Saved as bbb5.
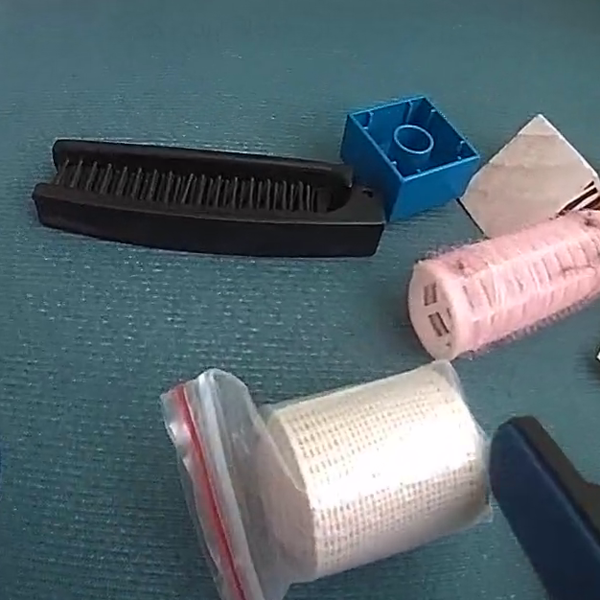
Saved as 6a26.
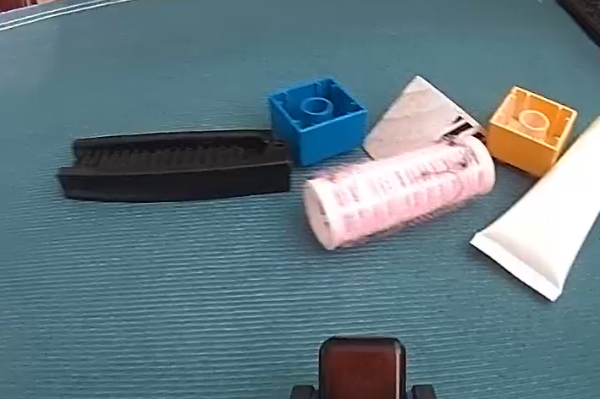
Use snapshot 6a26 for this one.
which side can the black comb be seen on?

left

